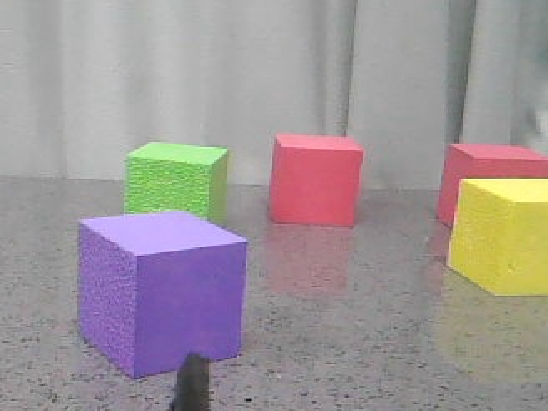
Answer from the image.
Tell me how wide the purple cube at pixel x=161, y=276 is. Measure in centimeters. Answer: 8.1 centimeters
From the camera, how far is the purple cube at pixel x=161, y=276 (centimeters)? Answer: 36.0 centimeters
